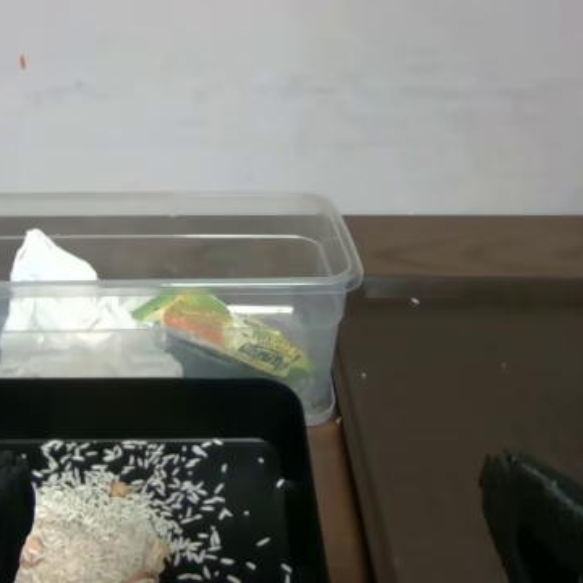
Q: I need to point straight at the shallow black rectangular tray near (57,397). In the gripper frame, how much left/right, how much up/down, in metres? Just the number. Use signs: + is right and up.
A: (-0.12, -0.12)
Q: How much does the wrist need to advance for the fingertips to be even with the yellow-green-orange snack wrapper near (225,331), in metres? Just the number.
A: 0.19
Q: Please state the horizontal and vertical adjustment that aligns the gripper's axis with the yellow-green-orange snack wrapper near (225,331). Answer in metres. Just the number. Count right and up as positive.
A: (-0.02, -0.08)
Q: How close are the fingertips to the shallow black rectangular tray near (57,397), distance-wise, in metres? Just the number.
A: 0.24
